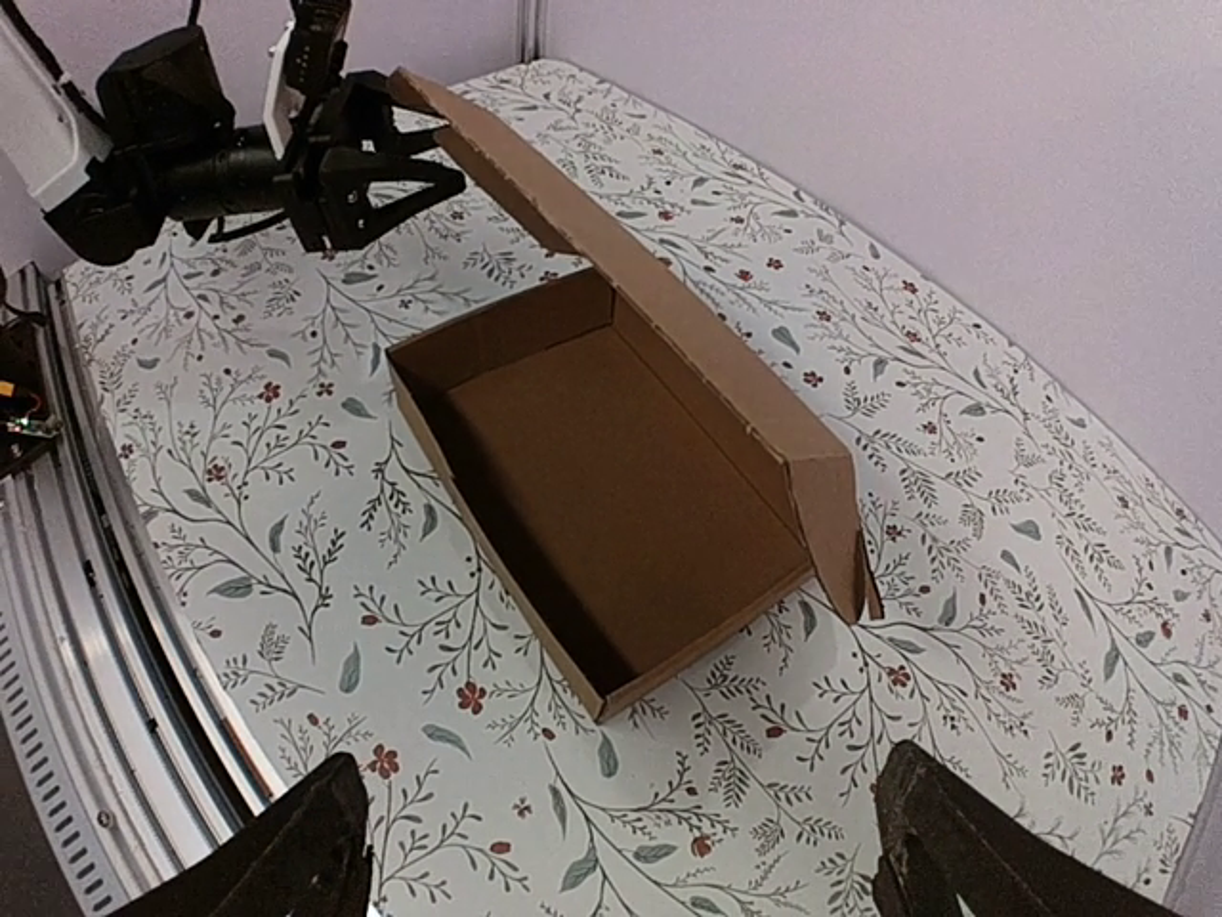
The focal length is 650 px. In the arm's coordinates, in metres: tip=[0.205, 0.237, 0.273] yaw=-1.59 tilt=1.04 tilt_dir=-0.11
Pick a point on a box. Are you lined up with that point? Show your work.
Box: pixel (652, 491)
Where the gripper would land, going straight down: (549, 829)
Offset right in the image ~ 0.063 m
Offset up in the image ~ 0.213 m
Image right, in the arm's axes = (cos(yaw), sin(yaw)) = (cos(-1.59), sin(-1.59)) = (-0.019, -1.000)
Image up, in the arm's axes = (-sin(yaw), cos(yaw)) = (1.000, -0.019)
Move = offset right * image right + offset up * image up = 0.063 * (-0.019, -1.000) + 0.213 * (1.000, -0.019) = (0.212, -0.067) m
Target = tip + move = (0.205, 0.237) + (0.212, -0.067) = (0.417, 0.170) m
Distance to move = sqrt(0.212**2 + (-0.067)**2) = 0.222 m
Lined up (within 0.02 m)? 0.222 >= 0.02, so no
